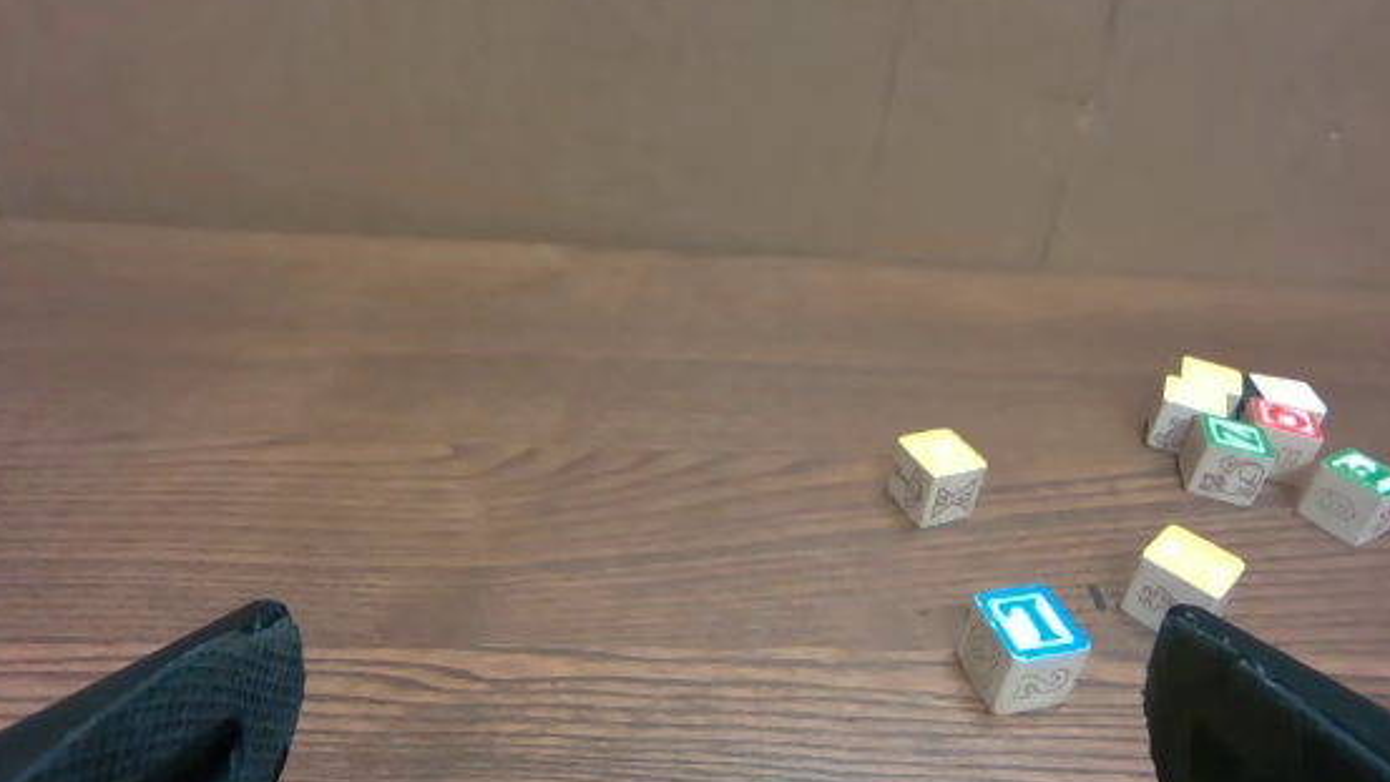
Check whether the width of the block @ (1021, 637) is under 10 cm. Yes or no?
Yes
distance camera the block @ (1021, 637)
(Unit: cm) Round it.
Around 28 cm
